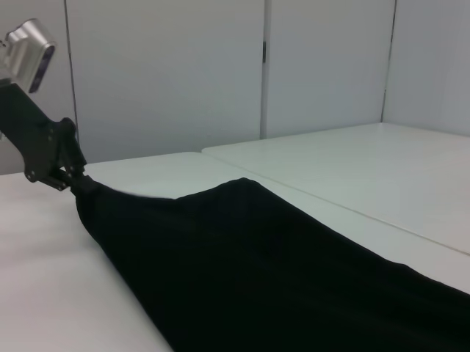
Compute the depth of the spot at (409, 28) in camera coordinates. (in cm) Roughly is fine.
112 cm from the camera.
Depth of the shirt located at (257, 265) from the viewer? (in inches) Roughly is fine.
16 in or so.
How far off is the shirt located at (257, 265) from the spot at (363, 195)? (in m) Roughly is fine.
Estimated: 0.29 m.
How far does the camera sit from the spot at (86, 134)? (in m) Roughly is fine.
That's 0.85 m.
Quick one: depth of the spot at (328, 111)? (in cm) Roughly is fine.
Its depth is about 112 cm.
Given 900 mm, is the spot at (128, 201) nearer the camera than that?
yes
